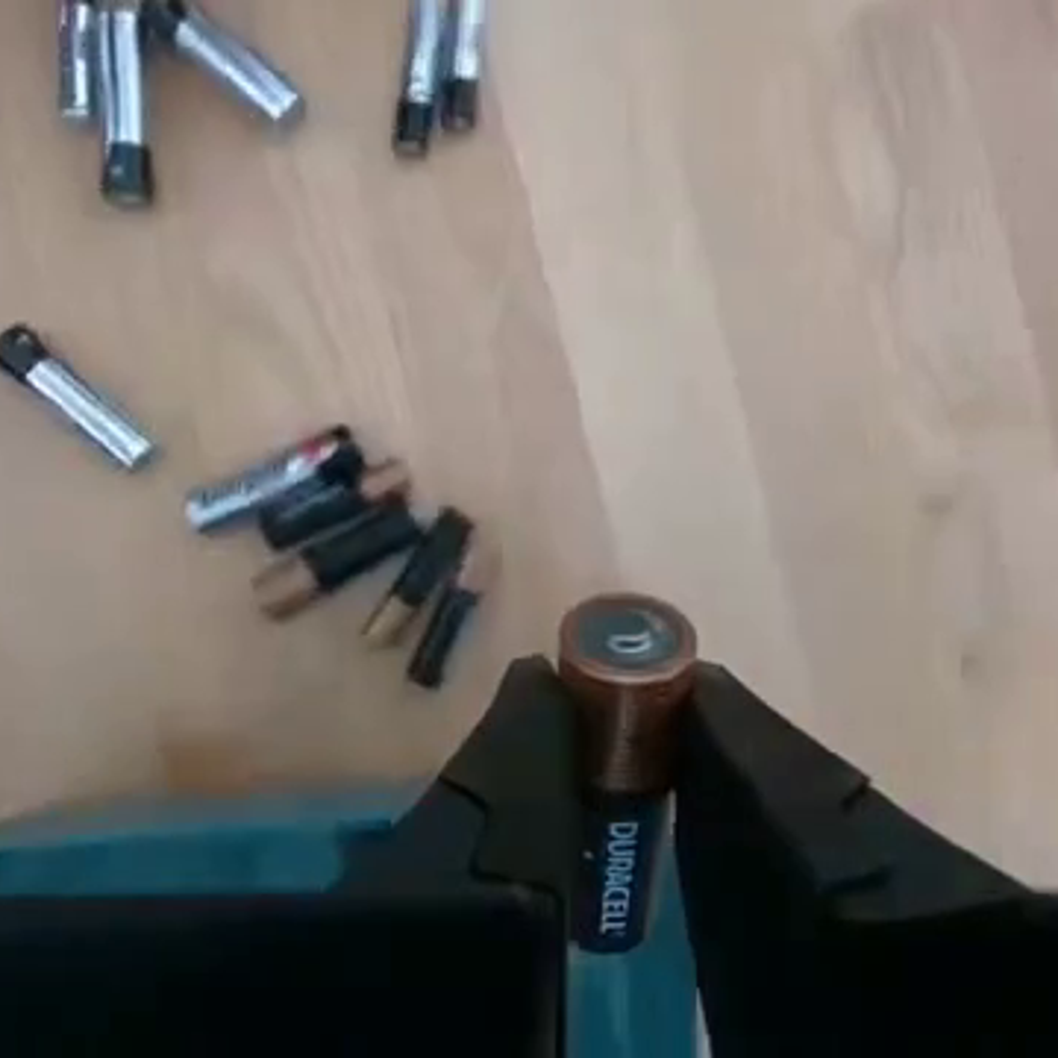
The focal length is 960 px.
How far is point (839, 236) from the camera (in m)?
0.282
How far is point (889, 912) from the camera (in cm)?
5.7
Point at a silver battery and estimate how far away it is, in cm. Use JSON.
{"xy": [77, 107], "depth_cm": 25.8}
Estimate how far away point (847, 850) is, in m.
0.065
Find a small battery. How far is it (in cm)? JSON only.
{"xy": [327, 456], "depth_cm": 26.0}
